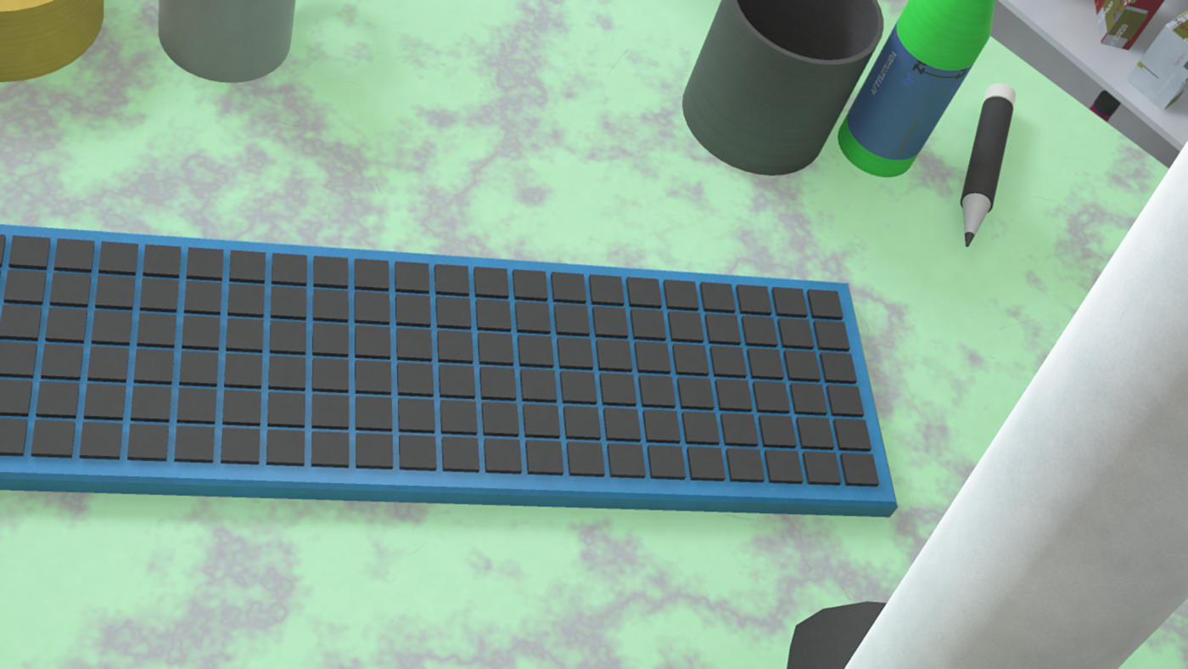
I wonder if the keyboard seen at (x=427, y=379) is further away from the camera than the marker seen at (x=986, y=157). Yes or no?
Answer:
no
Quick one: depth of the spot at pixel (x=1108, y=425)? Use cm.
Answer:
35.3 cm or so.
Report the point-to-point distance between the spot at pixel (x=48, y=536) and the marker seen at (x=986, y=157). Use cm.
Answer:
My estimate is 53.3 cm.
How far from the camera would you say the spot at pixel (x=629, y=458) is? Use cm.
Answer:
The camera is 71.3 cm from the spot at pixel (x=629, y=458).
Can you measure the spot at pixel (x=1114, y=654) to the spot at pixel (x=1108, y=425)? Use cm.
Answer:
Straight line: 9.5 cm.
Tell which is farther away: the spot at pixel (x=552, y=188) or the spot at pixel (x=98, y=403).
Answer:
My answer is the spot at pixel (x=552, y=188).
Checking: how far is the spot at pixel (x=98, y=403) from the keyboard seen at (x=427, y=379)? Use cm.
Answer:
Roughly 14.2 cm in a straight line.
